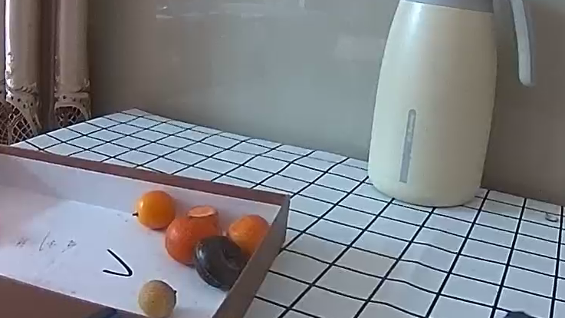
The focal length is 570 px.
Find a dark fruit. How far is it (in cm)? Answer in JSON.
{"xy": [218, 260], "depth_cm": 42.1}
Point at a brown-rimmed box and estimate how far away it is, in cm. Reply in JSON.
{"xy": [5, 176], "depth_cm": 54.6}
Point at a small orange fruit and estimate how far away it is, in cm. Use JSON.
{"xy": [155, 207], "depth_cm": 49.6}
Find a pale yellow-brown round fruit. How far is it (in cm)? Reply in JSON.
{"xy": [155, 297], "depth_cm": 37.3}
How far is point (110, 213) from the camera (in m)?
0.52
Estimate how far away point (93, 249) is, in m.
0.46
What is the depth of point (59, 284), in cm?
40.1
